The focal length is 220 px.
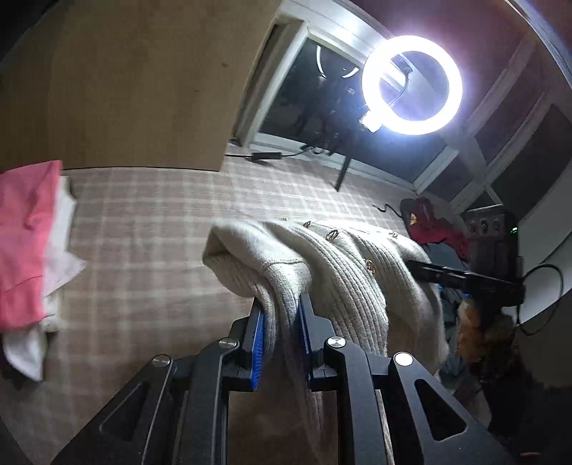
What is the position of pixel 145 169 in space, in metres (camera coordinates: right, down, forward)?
(-0.252, -0.132, 0.334)

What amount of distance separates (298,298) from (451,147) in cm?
108.4

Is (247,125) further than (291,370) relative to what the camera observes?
Yes

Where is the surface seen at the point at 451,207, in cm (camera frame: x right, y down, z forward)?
(120.6, -23.9, 123.0)

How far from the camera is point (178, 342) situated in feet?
0.710

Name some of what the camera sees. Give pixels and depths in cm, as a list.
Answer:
- pink plaid bedcover [151,229]: 28.0 cm

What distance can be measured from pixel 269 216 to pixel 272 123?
311 mm

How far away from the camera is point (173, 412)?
1.97 inches

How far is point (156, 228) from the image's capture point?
286 millimetres

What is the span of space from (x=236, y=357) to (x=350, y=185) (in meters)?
0.623

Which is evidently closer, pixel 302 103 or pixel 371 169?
pixel 302 103

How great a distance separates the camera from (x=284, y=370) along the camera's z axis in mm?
100

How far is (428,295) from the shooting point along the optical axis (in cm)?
16.0

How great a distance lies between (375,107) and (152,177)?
47.4cm

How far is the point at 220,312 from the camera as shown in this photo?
0.858ft

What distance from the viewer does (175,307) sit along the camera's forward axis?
9.42 inches

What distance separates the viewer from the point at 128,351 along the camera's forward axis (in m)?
0.181

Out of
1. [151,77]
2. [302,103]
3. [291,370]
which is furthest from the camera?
[302,103]
